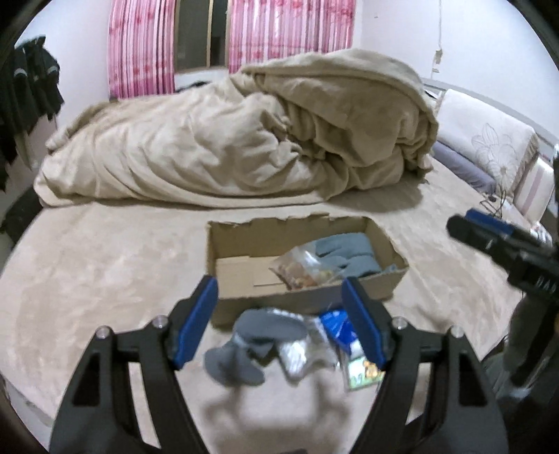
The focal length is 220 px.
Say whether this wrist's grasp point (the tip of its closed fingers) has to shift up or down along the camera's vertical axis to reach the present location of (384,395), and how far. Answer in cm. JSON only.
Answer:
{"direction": "down", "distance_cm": 1.7}

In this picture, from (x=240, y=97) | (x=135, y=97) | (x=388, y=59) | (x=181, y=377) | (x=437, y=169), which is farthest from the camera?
(x=135, y=97)

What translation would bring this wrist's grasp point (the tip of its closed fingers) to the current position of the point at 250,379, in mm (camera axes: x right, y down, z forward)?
(-25, 107, 28)

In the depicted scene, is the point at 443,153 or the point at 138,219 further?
the point at 443,153

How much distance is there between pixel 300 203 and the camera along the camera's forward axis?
459mm

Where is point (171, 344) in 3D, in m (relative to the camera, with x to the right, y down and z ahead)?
(-0.041, 0.045, 0.065)

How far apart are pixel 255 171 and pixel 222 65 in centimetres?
262.7

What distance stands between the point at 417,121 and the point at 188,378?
596 mm

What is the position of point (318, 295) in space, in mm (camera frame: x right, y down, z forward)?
(43, 75, 217)

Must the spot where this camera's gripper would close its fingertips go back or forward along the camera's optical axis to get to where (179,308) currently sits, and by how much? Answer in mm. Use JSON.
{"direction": "back", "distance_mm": 47}

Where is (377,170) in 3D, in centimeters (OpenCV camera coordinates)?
(25.8, -14.3, 50.3)

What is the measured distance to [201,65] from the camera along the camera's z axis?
2011 millimetres

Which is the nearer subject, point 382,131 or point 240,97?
point 382,131

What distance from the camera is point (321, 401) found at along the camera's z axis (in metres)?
0.175

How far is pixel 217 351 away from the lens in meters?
0.164

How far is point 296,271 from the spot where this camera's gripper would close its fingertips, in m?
0.133

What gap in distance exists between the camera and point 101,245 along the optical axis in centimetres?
31.0

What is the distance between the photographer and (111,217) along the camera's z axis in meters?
0.375

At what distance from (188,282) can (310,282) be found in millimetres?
169

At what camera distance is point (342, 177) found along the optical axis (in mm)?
471

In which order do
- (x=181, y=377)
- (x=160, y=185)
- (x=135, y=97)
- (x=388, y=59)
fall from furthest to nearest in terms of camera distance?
(x=135, y=97) → (x=160, y=185) → (x=388, y=59) → (x=181, y=377)

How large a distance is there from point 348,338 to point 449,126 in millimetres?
1413

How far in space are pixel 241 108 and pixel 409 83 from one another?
33.0 cm

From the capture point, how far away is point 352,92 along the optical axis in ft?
0.995

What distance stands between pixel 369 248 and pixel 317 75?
1.031ft

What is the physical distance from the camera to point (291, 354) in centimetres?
17.2

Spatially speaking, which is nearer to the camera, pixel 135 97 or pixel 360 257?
pixel 360 257
